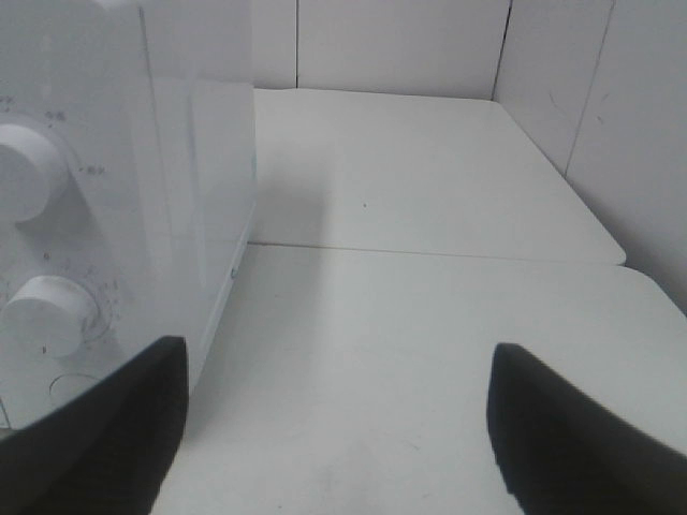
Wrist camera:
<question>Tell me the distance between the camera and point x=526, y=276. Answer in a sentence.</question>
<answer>I'd estimate 0.500 meters.</answer>
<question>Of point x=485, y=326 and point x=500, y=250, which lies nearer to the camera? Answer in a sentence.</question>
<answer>Pretty sure it's point x=485, y=326.</answer>
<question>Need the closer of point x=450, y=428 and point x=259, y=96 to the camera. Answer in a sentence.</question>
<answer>Pretty sure it's point x=450, y=428.</answer>
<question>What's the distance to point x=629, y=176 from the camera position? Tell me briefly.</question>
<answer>Around 0.581 meters.</answer>
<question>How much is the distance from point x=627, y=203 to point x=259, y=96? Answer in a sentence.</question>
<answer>It comes to 0.624 meters.</answer>
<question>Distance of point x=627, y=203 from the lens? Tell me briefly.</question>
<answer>Around 0.585 meters.</answer>
